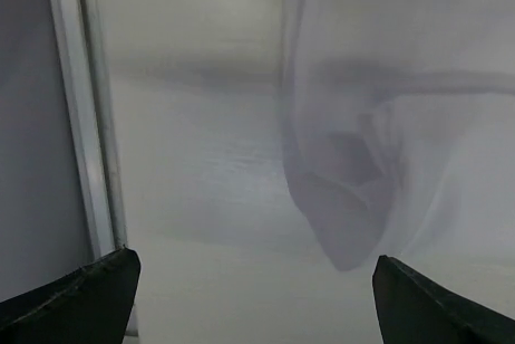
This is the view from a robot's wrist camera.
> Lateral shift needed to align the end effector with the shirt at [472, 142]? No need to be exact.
10 centimeters right
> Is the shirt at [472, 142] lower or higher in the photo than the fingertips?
higher
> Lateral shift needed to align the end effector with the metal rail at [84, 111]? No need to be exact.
9 centimeters left
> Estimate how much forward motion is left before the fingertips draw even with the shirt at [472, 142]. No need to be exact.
8 centimeters
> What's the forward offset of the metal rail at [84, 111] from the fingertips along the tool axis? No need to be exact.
9 centimeters
